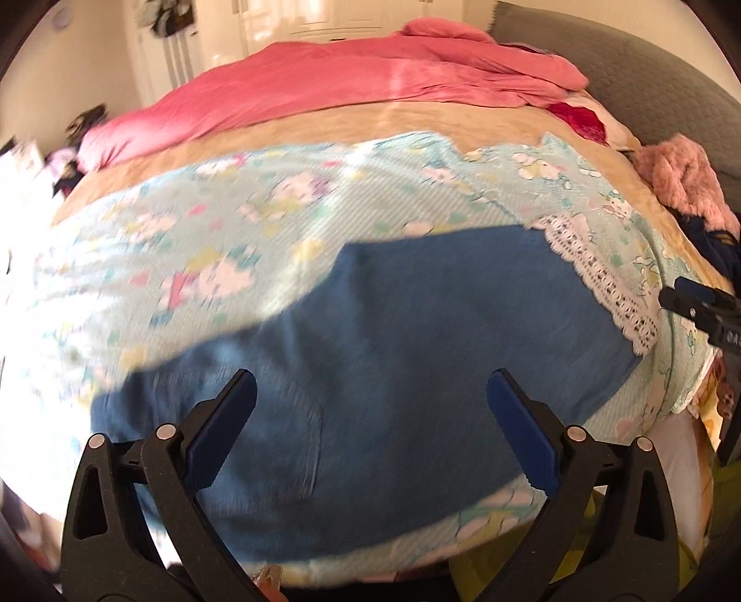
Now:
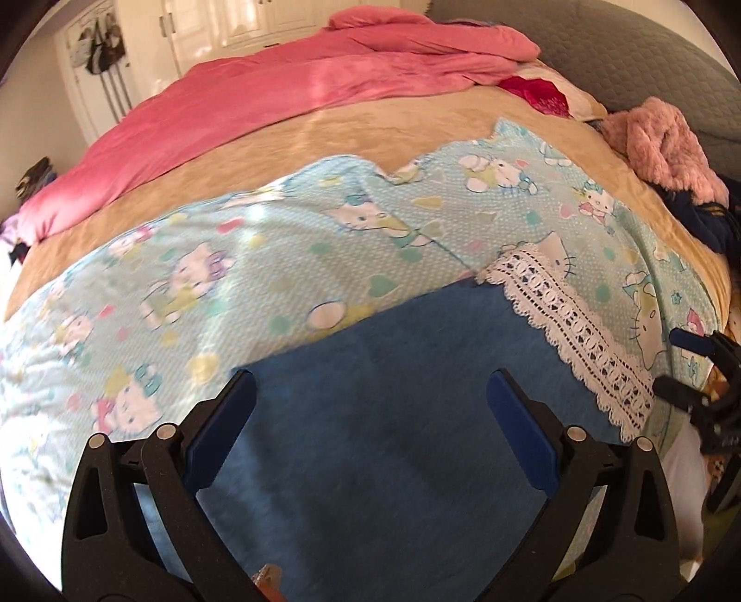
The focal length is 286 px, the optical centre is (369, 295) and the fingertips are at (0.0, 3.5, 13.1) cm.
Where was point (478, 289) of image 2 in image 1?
[526, 231]
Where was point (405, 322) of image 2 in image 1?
[476, 238]
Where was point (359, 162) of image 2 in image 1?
[440, 139]
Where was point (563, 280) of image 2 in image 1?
[587, 241]
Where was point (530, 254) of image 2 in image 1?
[564, 216]
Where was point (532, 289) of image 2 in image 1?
[564, 239]
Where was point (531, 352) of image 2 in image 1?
[563, 273]
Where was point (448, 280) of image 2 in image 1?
[505, 223]
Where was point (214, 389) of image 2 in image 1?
[318, 263]
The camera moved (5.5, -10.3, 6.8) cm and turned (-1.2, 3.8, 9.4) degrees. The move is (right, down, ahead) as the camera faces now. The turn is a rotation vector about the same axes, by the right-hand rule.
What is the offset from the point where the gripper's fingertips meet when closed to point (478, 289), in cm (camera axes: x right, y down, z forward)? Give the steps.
In image 1: (526, 231)
Lens distortion: too large to triangulate
Depth by eye: about 23.0 cm
Right of the camera: about 9.2 cm
Down from the camera: about -0.5 cm
From the fingertips = (right, down, depth) - fingertips = (9.2, -0.5, 23.0) - (0.0, 3.5, 13.1) = (9.2, -4.0, 9.9) cm
Between the fingers? no
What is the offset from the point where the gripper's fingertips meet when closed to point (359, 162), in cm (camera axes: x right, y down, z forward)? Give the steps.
In image 1: (440, 139)
Lens distortion: too large to triangulate
Depth by eye: about 31.4 cm
Right of the camera: about -1.2 cm
Down from the camera: about -15.8 cm
From the fingertips = (right, down, depth) - fingertips = (-1.2, -15.8, 31.4) - (0.0, 3.5, 13.1) = (-1.2, -19.3, 18.3) cm
Between the fingers? no
